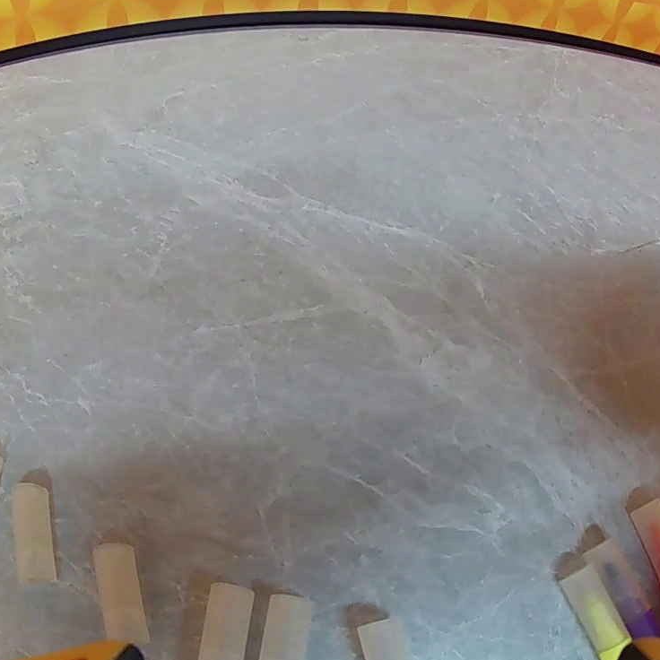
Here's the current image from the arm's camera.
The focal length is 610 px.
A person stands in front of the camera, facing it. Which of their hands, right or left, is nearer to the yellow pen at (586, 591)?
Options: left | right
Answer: left
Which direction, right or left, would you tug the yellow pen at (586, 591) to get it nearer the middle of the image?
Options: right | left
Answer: left
